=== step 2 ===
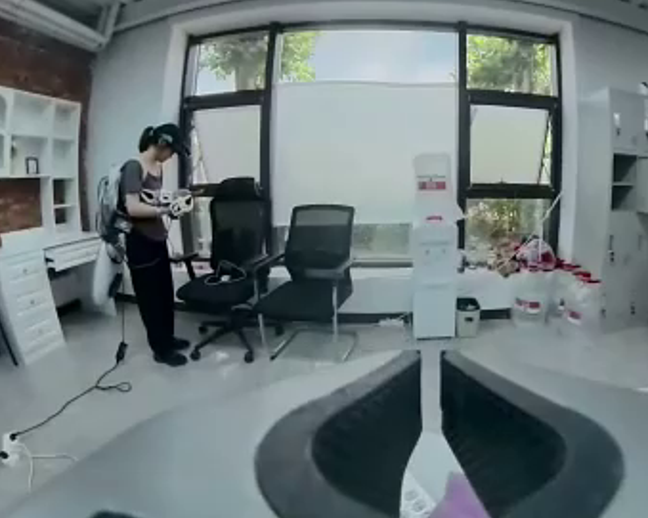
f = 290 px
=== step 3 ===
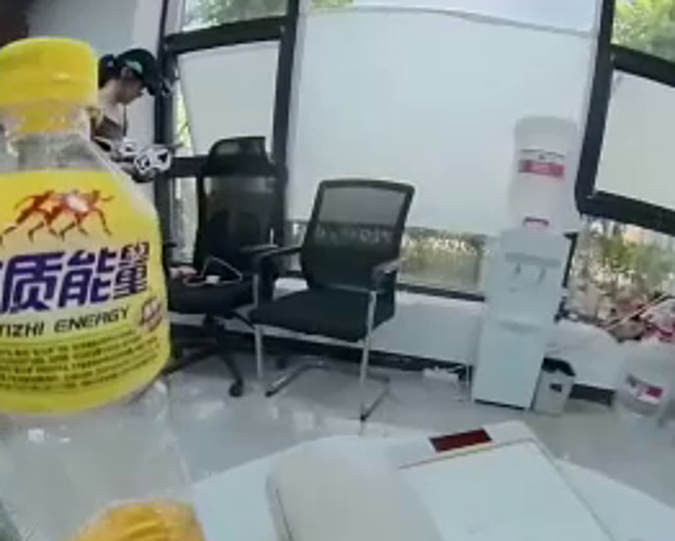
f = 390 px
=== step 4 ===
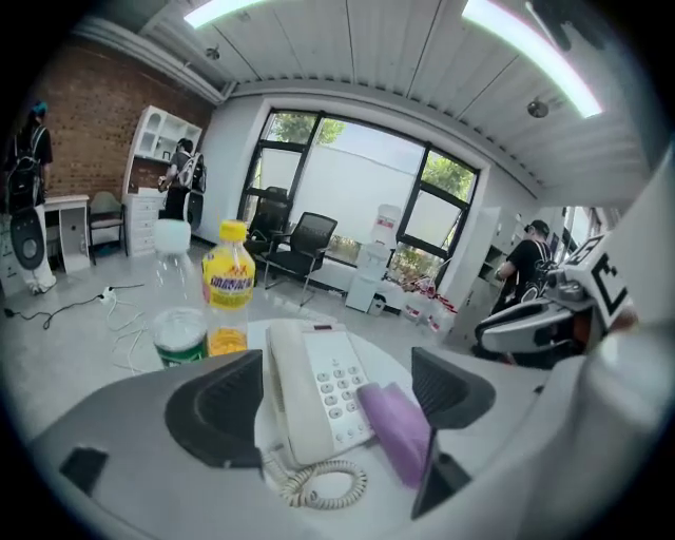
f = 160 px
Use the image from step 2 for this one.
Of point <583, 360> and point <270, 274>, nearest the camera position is point <583, 360>.
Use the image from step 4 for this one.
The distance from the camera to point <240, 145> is 6 feet.
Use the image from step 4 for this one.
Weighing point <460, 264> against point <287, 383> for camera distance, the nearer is point <287, 383>.
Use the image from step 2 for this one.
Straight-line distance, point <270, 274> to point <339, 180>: 3 feet.
